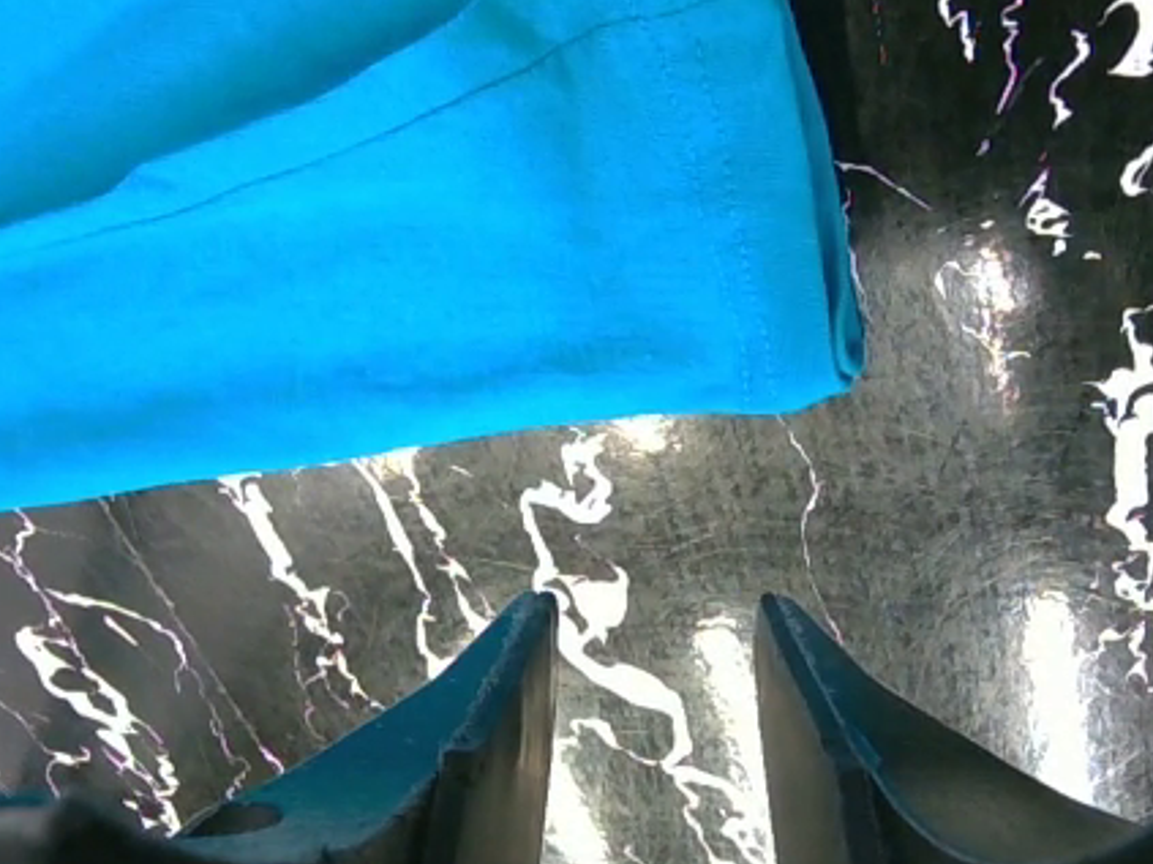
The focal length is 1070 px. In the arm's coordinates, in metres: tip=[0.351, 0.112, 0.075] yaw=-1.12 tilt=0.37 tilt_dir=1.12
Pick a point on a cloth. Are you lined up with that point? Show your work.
Cloth: pixel (238, 143)
Spot straight below the gripper: (725, 424)
Gap right in the image ≈ -0.081 m
Gap up in the image ≈ 0.049 m
Image right, in the arm's axes = (cos(yaw), sin(yaw)) = (cos(-1.12), sin(-1.12)) = (0.436, -0.900)
Image up, in the arm's axes = (-sin(yaw), cos(yaw)) = (0.900, 0.436)
Move = gap right × image right + gap up × image up = -0.081 × (0.436, -0.900) + 0.049 × (0.900, 0.436) = (0.009, 0.094) m
Target = tip + move = (0.351, 0.112) + (0.009, 0.094) = (0.360, 0.206) m
Distance to move = √(0.009² + 0.094²) = 0.094 m
Lined up (within 0.02 m)? 0.094 ≥ 0.02, so no
